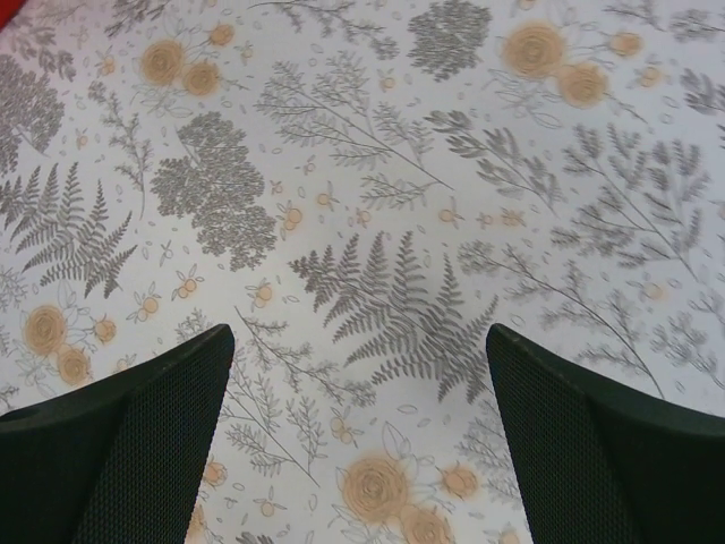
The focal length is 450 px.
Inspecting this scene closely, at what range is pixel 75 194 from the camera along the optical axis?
0.365 metres

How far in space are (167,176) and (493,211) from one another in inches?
9.84

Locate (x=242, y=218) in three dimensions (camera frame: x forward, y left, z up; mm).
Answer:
(332, 90, 44)

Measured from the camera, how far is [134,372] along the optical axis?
0.332 feet

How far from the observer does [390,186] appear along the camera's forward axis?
0.312 metres

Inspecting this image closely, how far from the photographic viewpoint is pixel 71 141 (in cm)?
37.2

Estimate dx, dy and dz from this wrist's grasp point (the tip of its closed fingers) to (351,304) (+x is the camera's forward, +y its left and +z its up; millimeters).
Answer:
(160, 6, 0)

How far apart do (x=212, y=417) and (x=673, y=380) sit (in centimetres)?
26.8

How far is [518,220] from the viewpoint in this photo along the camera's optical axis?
293 mm

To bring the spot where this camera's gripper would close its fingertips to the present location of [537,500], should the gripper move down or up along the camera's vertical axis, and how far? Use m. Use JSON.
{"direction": "down", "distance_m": 0.035}

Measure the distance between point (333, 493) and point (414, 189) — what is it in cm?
21.4

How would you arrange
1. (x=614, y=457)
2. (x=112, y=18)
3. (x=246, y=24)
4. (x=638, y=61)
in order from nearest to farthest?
(x=614, y=457) → (x=638, y=61) → (x=246, y=24) → (x=112, y=18)

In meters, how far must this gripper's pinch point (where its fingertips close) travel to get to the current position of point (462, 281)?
0.162

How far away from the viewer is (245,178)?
33.5 cm

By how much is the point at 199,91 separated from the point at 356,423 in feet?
0.923

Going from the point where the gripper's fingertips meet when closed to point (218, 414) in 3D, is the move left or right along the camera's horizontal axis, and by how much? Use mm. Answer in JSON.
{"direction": "left", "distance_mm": 43}

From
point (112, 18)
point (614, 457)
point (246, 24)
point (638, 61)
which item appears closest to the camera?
point (614, 457)

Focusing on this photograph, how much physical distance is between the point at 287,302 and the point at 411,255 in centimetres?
9.4

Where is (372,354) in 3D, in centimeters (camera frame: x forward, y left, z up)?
(30.2, -0.6, -5.2)

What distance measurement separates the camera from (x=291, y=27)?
13.44 inches

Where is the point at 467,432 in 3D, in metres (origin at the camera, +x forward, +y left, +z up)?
(0.285, -0.067, -0.100)

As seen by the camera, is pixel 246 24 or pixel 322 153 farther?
pixel 246 24

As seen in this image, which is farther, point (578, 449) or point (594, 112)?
point (594, 112)

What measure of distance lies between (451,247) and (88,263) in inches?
11.26

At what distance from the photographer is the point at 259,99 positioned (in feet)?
1.116

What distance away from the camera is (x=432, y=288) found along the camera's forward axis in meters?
0.299

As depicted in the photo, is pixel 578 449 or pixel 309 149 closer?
pixel 578 449
